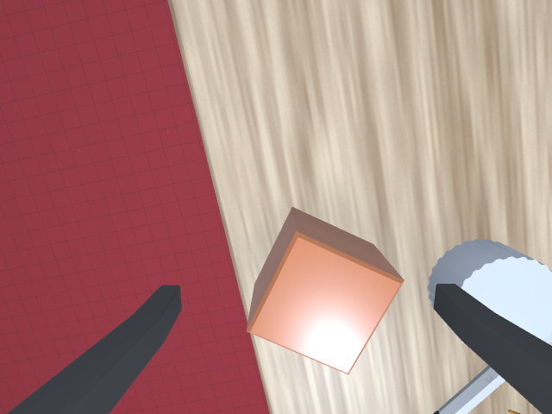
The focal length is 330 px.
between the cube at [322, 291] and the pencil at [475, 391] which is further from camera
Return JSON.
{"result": "pencil"}
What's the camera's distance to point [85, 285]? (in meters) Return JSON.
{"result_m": 0.915}
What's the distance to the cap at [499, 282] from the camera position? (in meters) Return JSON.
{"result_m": 0.119}
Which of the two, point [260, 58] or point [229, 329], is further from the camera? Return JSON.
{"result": "point [229, 329]"}
